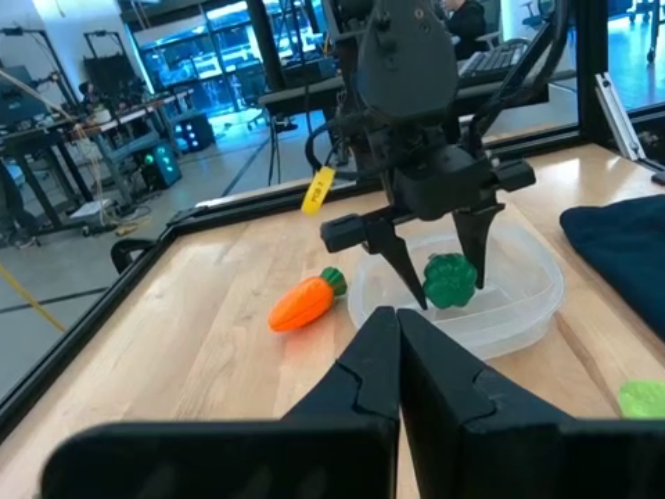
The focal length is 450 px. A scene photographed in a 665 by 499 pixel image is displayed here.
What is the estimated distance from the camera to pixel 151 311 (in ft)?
1.90

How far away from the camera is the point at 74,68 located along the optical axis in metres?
4.03

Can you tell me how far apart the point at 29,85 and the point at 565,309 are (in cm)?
444.6

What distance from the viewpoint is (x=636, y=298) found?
0.34 metres

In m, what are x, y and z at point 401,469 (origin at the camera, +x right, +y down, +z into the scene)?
(0.044, 0.139, 0.280)

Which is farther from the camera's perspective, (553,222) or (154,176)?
(154,176)

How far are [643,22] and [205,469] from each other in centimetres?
494.6

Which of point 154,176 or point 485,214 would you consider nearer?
point 485,214

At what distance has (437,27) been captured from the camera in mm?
276

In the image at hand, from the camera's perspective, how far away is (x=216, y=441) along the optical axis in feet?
0.12

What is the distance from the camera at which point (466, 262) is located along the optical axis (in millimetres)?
383

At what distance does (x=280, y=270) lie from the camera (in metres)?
0.58

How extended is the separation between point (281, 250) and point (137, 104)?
13.473 feet

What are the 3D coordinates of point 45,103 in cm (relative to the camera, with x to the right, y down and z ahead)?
(-227.9, -116.2, 369.2)

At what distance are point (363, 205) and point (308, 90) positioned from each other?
54.1cm

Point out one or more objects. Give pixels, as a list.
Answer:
- tupperware (521, 300)

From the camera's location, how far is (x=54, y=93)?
12.497 ft

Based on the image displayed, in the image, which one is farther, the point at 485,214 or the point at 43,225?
the point at 43,225
